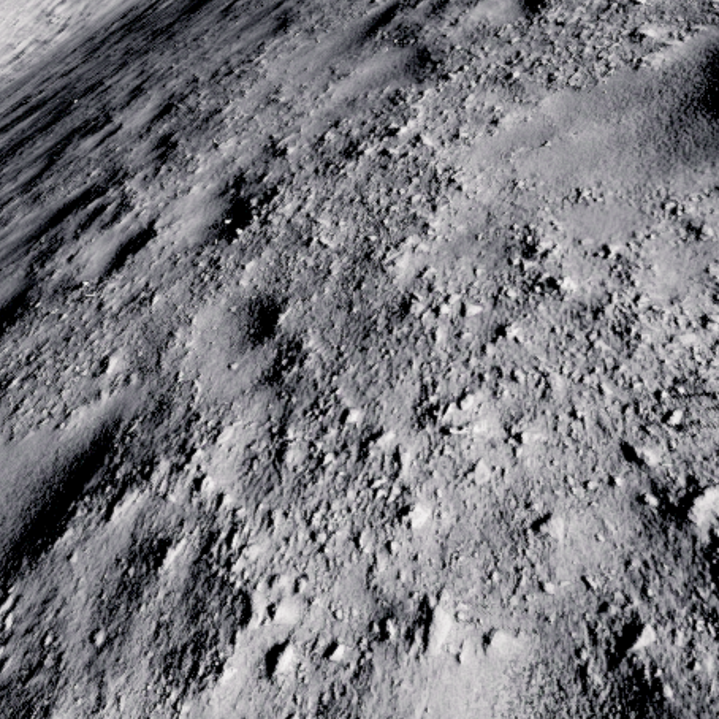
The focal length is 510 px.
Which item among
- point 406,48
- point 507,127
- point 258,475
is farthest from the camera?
point 406,48

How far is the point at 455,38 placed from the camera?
14.8 ft

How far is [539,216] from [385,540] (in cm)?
180

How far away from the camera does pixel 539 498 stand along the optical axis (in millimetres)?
1743

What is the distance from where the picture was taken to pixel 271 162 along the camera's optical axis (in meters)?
4.25

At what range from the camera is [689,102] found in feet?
9.12

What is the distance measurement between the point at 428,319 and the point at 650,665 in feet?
5.03

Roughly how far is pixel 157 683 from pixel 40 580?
2.74 feet

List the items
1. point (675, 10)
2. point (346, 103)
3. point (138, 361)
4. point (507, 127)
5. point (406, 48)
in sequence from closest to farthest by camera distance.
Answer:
point (138, 361), point (507, 127), point (675, 10), point (346, 103), point (406, 48)

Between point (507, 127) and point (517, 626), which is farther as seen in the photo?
point (507, 127)

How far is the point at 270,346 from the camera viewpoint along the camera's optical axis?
269 centimetres

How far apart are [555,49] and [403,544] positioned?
3714 mm

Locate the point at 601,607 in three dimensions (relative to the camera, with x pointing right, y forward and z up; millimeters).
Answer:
(710, 1492, -729)

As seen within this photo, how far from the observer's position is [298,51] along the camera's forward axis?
20.2 ft

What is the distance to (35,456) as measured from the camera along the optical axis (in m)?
2.79

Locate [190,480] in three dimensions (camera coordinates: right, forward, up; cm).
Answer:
(-76, 229, -55)

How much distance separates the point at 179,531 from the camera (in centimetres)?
214

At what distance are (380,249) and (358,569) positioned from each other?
1.76 m

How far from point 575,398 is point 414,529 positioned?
78 centimetres

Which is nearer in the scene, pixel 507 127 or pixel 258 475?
pixel 258 475

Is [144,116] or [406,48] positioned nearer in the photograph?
[406,48]

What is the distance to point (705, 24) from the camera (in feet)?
10.6

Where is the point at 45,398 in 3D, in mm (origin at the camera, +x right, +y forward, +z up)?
(-1958, 3143, -242)
